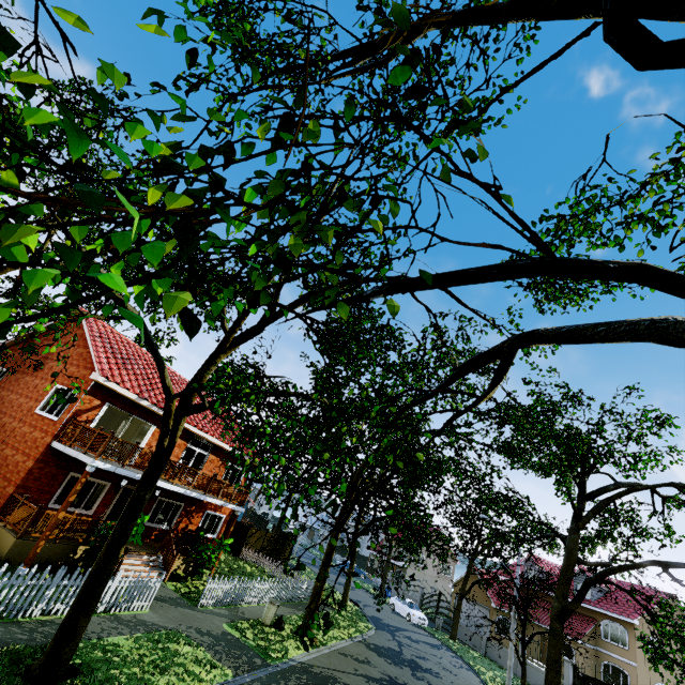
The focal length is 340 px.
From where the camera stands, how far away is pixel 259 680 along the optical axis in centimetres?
1099

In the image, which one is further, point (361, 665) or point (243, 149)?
point (361, 665)

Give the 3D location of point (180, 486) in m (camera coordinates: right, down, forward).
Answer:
(-7.98, 7.09, 16.86)

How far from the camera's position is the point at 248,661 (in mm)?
11812

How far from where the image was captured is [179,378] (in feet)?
76.8

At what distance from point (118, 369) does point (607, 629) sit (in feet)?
145

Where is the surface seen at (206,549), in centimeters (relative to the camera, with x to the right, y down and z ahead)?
(-682, 1035, 1711)

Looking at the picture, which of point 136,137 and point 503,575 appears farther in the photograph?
point 503,575

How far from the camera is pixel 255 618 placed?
52.3 feet

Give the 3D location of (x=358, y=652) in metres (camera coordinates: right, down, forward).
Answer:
(0.78, 15.61, 17.25)

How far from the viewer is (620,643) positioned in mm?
29266

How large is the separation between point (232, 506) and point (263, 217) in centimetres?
2077

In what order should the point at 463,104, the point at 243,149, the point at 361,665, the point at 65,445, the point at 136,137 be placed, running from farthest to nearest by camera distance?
1. the point at 361,665
2. the point at 65,445
3. the point at 243,149
4. the point at 463,104
5. the point at 136,137

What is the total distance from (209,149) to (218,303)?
0.77 meters

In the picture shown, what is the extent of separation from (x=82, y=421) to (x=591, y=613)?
44.3 metres

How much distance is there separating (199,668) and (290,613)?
398 inches

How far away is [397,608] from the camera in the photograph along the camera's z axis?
106 ft

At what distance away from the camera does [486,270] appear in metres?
2.05

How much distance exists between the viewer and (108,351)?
16.8 metres

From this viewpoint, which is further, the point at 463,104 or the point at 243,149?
the point at 243,149

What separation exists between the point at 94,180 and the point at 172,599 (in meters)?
18.1

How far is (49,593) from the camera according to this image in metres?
9.60

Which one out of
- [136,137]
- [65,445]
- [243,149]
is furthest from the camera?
[65,445]
